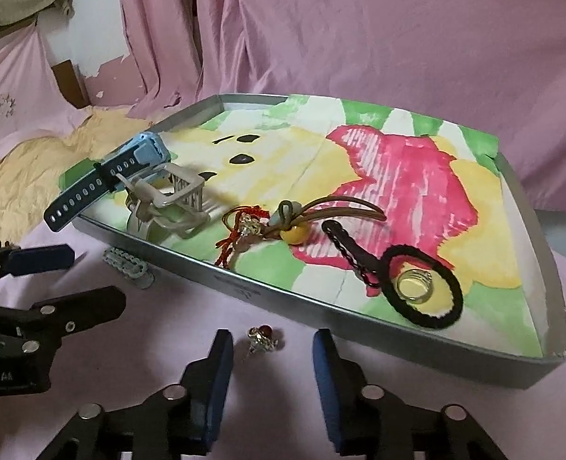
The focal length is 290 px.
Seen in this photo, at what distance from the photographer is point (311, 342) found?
0.421 ft

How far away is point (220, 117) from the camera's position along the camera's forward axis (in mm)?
337

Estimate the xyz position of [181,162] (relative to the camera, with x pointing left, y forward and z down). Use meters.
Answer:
(0.097, 0.263, -0.067)

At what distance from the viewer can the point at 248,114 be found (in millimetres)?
331

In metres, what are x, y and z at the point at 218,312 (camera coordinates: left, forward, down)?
(0.033, 0.142, 0.043)

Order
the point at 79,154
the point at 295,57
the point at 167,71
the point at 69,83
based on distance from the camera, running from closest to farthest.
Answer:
the point at 295,57, the point at 79,154, the point at 167,71, the point at 69,83

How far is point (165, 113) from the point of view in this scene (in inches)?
45.72

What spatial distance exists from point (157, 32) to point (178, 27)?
0.23 metres

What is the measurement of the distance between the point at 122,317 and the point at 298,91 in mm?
862

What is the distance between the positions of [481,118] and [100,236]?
0.95m

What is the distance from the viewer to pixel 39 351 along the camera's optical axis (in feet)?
0.22

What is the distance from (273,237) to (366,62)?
2.653ft

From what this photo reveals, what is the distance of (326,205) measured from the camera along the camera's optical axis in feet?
0.67

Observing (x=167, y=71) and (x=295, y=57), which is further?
(x=167, y=71)

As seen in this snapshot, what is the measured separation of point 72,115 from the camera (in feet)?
5.29

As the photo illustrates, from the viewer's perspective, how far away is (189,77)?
124.6 cm

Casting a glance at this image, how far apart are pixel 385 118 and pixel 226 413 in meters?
0.29

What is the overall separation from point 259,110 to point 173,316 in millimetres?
274

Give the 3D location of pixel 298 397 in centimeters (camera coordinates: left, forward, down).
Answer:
(-0.7, 10.9, 7.2)

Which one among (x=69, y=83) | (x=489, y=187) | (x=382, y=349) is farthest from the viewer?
(x=69, y=83)

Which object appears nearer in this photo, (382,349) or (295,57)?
(382,349)

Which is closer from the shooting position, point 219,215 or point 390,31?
point 219,215

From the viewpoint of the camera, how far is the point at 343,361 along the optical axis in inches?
3.66
